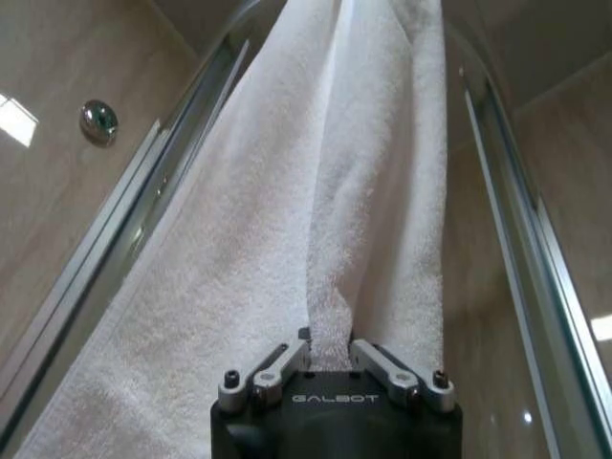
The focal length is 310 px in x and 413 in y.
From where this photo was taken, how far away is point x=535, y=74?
~108.9 cm
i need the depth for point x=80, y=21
~93.2 cm
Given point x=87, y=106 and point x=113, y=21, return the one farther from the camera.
Point x=113, y=21
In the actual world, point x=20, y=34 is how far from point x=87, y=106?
~18.1 cm
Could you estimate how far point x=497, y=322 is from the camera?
~87.4 cm
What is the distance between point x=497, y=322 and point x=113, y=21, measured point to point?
~137.7 cm
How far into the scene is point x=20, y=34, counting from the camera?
~80.1 cm
